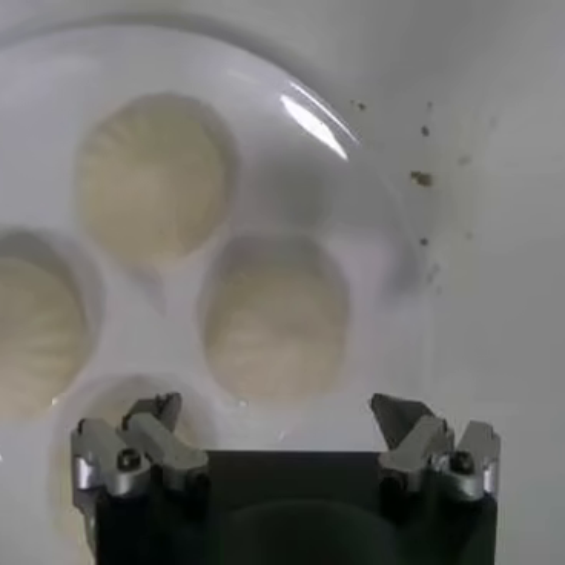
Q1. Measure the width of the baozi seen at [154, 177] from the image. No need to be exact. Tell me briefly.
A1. Looks like 4 inches.

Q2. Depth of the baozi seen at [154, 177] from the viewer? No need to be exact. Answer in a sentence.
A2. The depth is 11 inches.

